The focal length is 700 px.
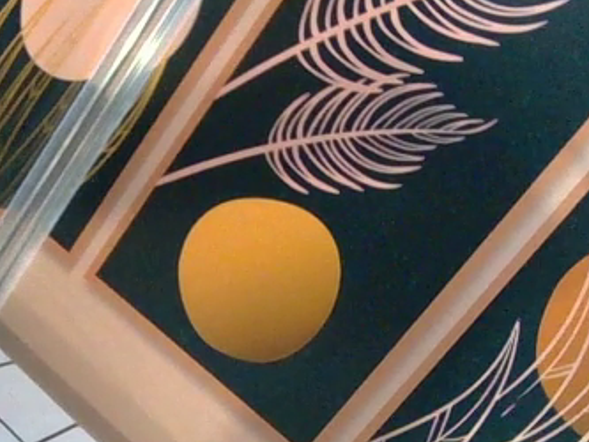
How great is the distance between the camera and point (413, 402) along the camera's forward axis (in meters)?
0.72

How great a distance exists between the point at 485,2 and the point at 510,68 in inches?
2.60

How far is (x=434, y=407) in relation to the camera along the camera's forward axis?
71.4 cm

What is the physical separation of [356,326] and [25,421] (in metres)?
0.35

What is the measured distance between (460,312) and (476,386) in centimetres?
7.5

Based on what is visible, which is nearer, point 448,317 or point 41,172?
point 448,317

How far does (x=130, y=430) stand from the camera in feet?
2.55

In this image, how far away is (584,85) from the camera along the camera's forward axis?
0.69 m

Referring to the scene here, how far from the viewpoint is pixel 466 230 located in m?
0.71

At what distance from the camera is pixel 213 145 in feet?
2.51

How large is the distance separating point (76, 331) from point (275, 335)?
0.24 m

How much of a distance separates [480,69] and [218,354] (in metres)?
0.39

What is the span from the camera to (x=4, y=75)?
0.63 meters

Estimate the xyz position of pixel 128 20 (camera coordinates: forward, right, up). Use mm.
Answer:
(753, -178, 213)

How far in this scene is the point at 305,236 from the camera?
2.439 ft

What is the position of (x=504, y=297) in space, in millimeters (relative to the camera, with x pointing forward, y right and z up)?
(704, 200, -76)

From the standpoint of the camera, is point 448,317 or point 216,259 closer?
point 448,317

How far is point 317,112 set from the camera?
2.441 feet

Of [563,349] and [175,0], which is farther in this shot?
[175,0]

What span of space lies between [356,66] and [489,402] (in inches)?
14.07

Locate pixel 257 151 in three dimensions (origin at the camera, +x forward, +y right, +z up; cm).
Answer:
(75.6, -4.1, 7.3)
